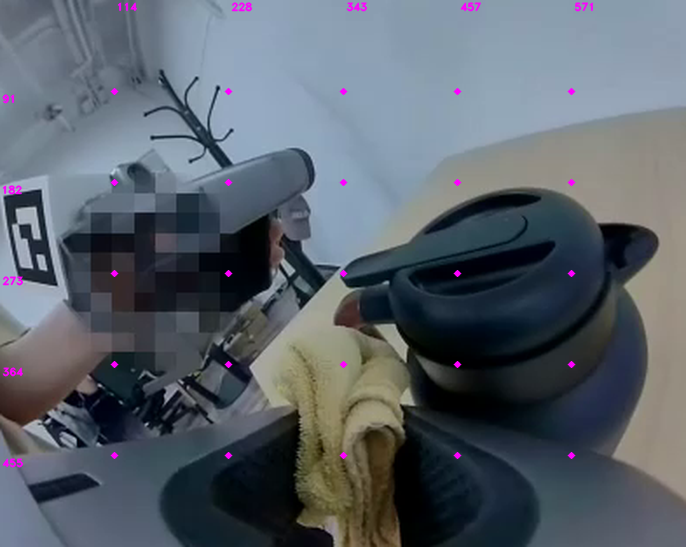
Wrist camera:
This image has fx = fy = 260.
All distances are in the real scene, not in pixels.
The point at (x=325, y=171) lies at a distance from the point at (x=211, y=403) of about 2.46 metres.
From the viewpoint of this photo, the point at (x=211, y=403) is 2.40 metres away.
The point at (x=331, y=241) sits 2.63 metres from the camera.
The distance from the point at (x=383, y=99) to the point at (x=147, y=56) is 3.42 metres.
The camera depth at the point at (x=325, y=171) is 1.82 metres.
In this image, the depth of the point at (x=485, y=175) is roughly 0.67 metres.
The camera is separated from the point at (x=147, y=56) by 2.26 metres.
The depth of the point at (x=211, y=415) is 2.22 metres.
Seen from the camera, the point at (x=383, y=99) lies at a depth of 1.08 metres.
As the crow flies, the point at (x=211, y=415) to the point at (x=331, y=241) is 2.07 metres.
